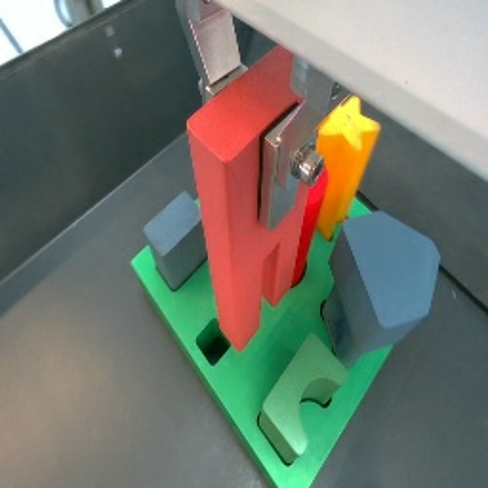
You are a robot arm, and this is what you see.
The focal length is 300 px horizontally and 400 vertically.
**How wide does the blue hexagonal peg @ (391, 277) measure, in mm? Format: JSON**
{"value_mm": 63}

